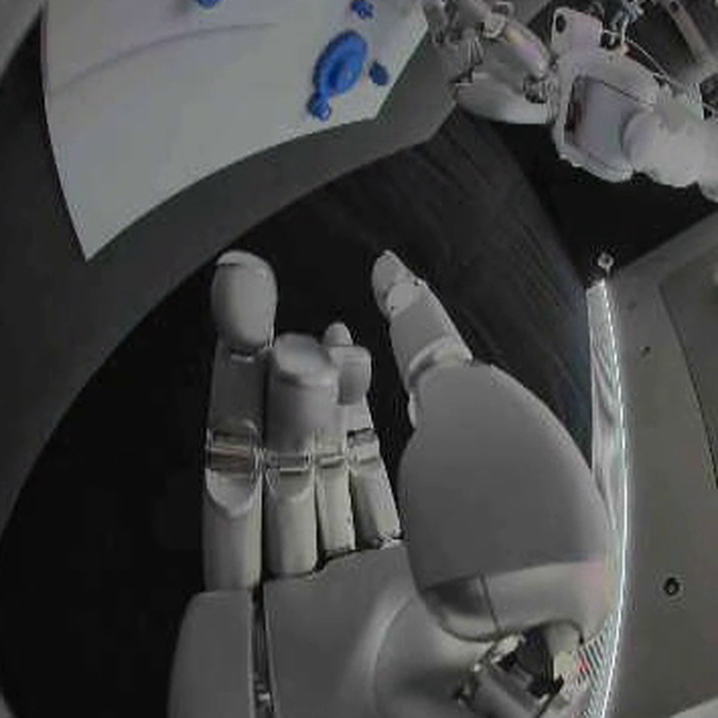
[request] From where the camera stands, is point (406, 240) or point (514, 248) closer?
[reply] Point (406, 240)
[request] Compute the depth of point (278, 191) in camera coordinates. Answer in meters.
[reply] About 0.34 m
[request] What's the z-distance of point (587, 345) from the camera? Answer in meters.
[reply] About 1.64 m
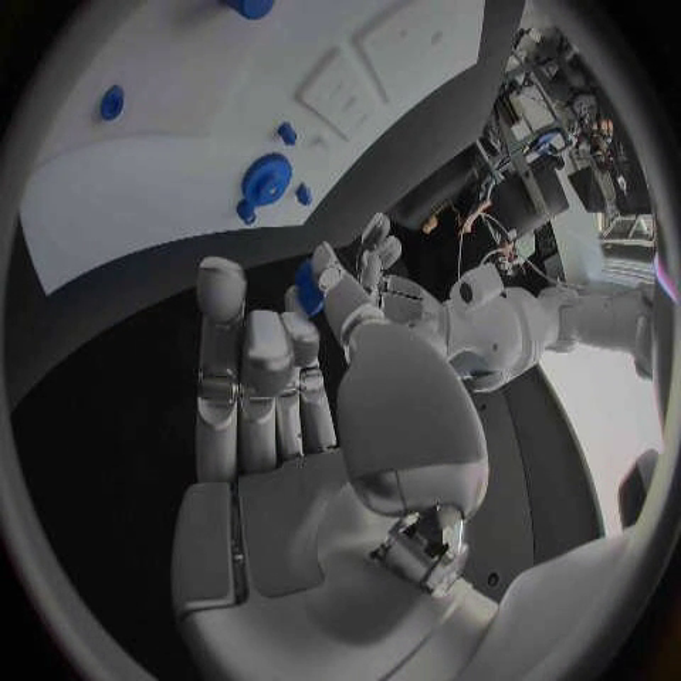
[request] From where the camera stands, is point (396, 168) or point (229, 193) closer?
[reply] Point (229, 193)
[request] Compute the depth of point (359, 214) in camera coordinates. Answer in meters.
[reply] About 0.51 m
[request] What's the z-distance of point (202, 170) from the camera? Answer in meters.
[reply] About 0.12 m
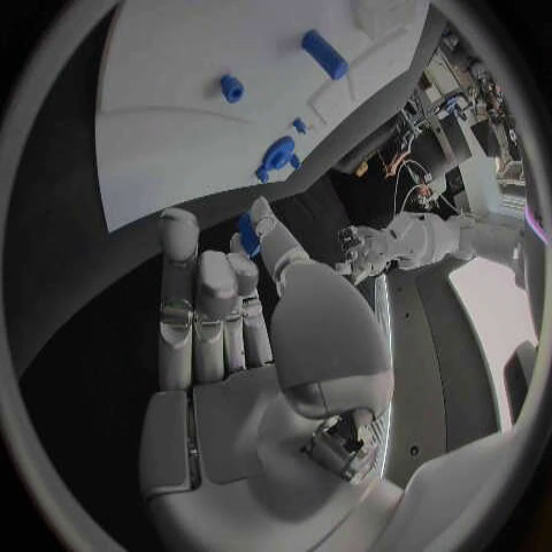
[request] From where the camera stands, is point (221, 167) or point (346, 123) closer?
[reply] Point (221, 167)
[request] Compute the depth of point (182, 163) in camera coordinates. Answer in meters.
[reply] About 0.12 m
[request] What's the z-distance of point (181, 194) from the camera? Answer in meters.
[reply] About 0.16 m
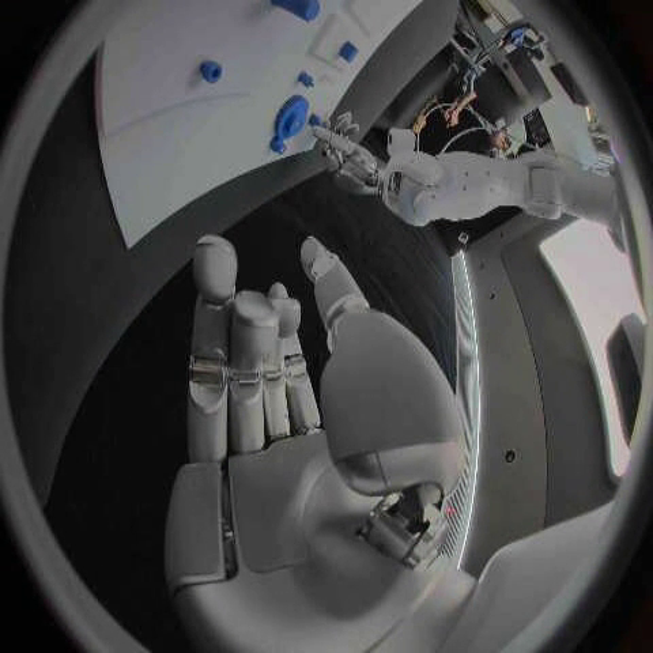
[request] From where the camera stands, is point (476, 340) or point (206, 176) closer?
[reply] Point (206, 176)
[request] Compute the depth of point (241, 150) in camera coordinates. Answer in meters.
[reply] About 0.18 m
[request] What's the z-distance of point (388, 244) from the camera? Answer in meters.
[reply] About 1.26 m
